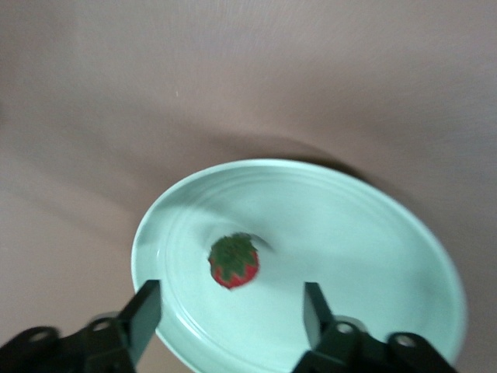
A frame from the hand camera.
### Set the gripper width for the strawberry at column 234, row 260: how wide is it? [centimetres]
3.0 cm.

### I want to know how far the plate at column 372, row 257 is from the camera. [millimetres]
177 mm.

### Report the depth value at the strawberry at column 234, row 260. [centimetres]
17.7 cm.

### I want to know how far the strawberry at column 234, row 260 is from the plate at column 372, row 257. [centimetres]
8.2 cm.

